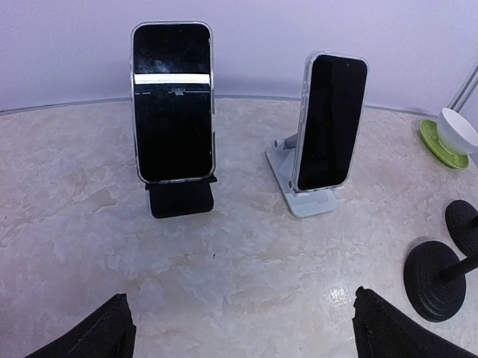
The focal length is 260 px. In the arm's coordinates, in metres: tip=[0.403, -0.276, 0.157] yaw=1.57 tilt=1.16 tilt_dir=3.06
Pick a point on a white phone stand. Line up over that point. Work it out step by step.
White phone stand: pixel (319, 201)
Where the gripper would land: (212, 340)
Error right in the picture ≈ 0.124 m
Error up in the picture ≈ 0.157 m
Picture right, in the arm's axes = (cos(yaw), sin(yaw)) = (cos(1.57), sin(1.57)) = (0.001, 1.000)
Picture up, in the arm's axes = (-sin(yaw), cos(yaw)) = (-1.000, 0.001)
Move = error right · picture right + error up · picture up = 0.124 · (0.001, 1.000) + 0.157 · (-1.000, 0.001) = (-0.157, 0.124) m
New position = tip + move = (0.403, -0.276) + (-0.157, 0.124) = (0.246, -0.152) m
Distance to move = √((-0.157)² + 0.124²) = 0.200 m
Lined up before the move (within 0.02 m)? 0.200 ≥ 0.02, so no
